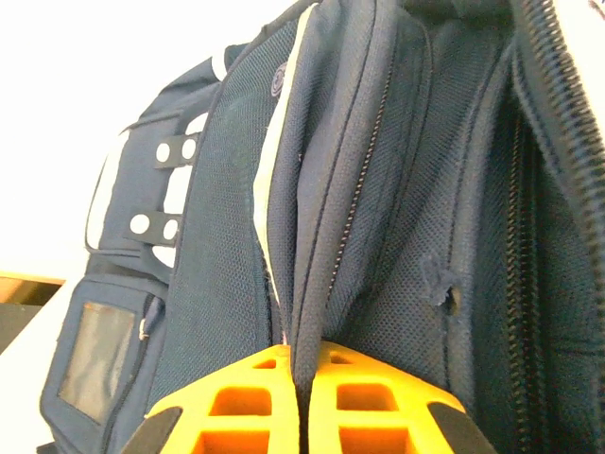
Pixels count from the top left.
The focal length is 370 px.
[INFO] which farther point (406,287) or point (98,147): Point (98,147).
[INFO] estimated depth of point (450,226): 7.9 cm.
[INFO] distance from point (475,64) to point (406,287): 5.7 cm.
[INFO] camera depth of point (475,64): 8.9 cm.
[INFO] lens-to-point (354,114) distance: 7.8 cm.
